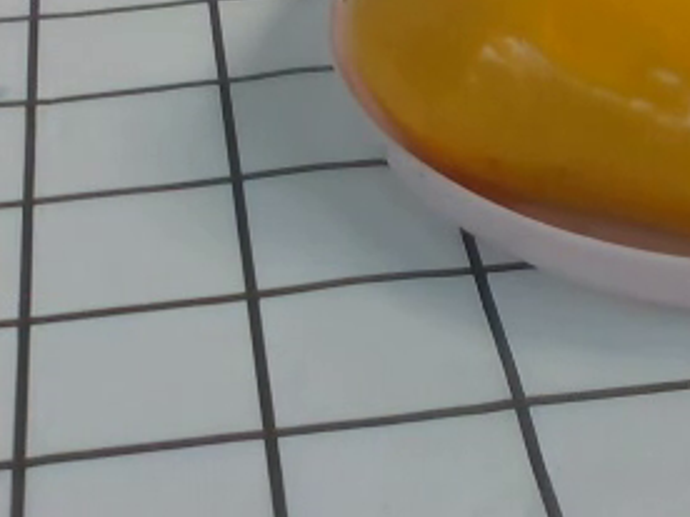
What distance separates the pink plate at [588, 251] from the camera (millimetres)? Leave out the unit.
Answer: 294
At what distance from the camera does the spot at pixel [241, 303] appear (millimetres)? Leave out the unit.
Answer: 313
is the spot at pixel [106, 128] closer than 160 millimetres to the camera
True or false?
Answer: False.
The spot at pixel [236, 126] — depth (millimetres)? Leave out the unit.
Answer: 360
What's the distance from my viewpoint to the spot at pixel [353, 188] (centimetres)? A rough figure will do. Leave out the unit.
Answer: 34
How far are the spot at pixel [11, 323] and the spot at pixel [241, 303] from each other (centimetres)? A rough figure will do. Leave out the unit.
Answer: 5
